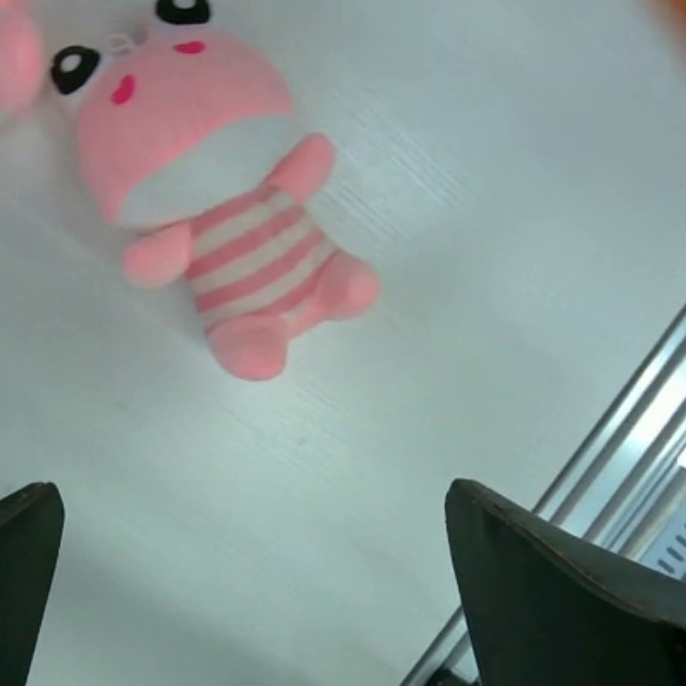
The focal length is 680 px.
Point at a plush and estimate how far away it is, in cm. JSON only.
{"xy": [197, 157], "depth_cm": 32.1}
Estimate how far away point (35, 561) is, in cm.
13.3
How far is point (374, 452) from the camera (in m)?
0.444
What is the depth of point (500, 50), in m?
0.416
